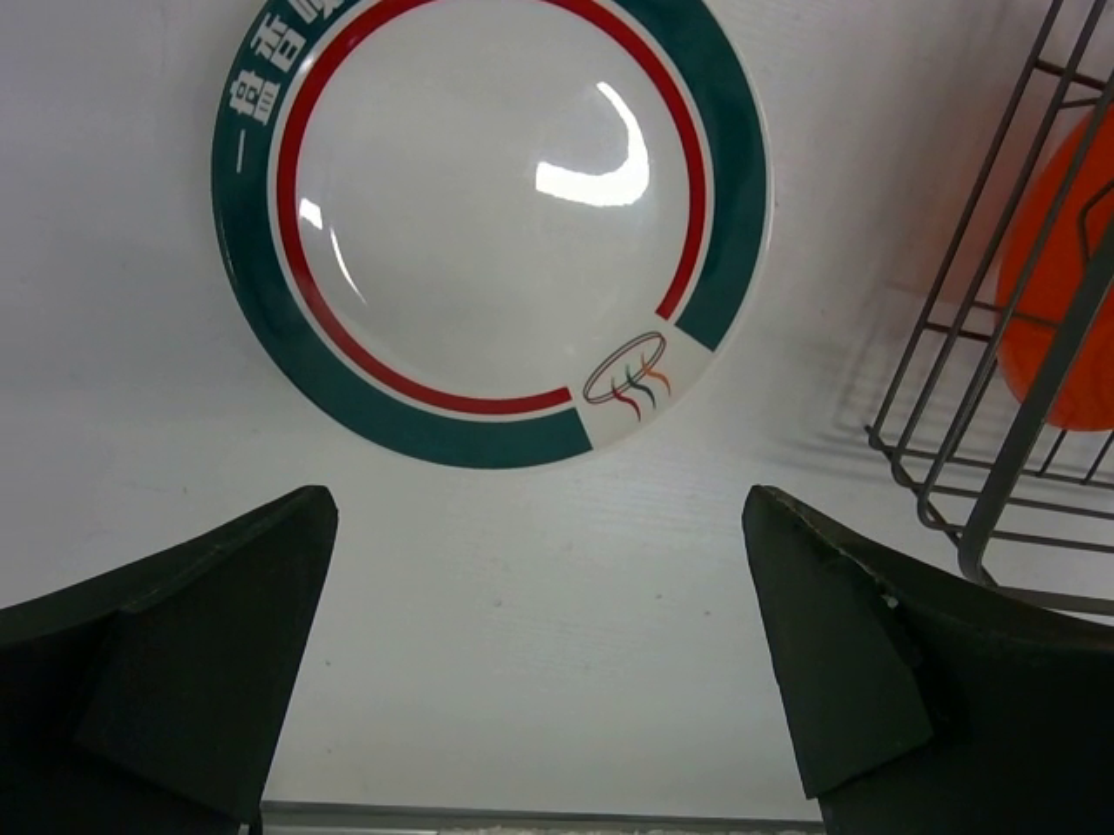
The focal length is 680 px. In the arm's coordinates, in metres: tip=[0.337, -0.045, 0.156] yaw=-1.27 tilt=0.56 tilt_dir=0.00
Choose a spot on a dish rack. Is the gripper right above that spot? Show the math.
Dish rack: pixel (987, 512)
Going straight down, the gripper lands at: (487, 352)
Gap right in the picture ≈ 0.163 m
Gap up in the picture ≈ -0.043 m
Picture right, in the arm's axes = (cos(yaw), sin(yaw)) = (cos(-1.27), sin(-1.27)) = (0.296, -0.955)
Picture up, in the arm's axes = (-sin(yaw), cos(yaw)) = (0.955, 0.296)
Move = gap right · picture right + gap up · picture up = 0.163 · (0.296, -0.955) + (-0.043) · (0.955, 0.296) = (0.007, -0.168) m
New position = tip + move = (0.337, -0.045) + (0.007, -0.168) = (0.344, -0.213) m
Distance to move = √(0.007² + (-0.168)²) = 0.168 m
Lined up (within 0.02 m)? 0.168 ≥ 0.02, so no
